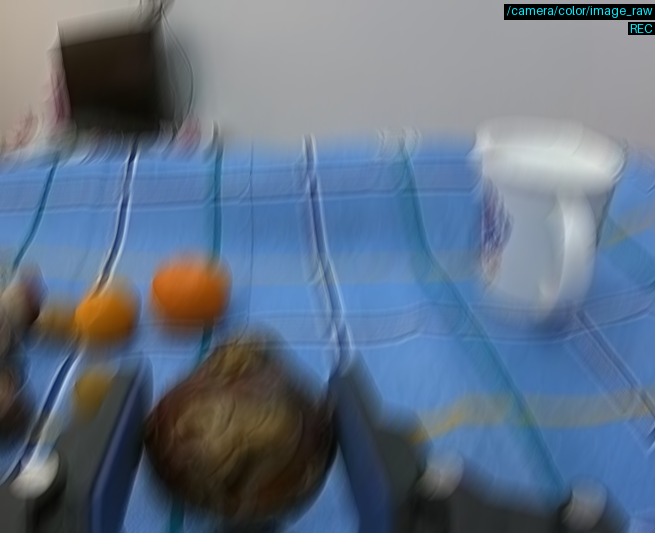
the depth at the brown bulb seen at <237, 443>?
0.094 m
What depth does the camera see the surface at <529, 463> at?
0.190 m
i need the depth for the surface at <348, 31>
1.313 m
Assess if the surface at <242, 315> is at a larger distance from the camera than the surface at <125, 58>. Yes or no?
no
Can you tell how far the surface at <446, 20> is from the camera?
1.145 m
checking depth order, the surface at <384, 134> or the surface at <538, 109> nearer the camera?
the surface at <538, 109>
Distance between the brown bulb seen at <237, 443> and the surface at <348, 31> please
1.403 m
